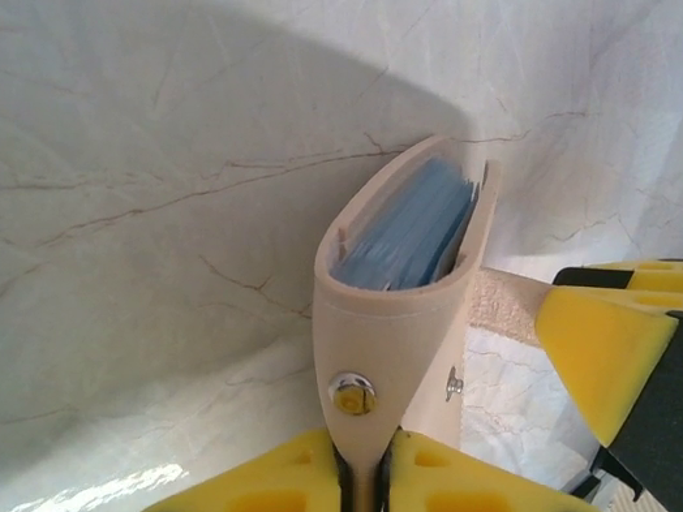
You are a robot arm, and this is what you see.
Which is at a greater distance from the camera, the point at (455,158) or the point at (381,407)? the point at (455,158)
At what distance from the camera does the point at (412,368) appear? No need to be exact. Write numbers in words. three inches
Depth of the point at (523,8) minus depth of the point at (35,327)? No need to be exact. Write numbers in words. two inches
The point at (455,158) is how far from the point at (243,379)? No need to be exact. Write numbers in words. three inches
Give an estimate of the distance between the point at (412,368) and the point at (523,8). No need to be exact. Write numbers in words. four inches
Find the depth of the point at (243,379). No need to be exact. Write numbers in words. four inches
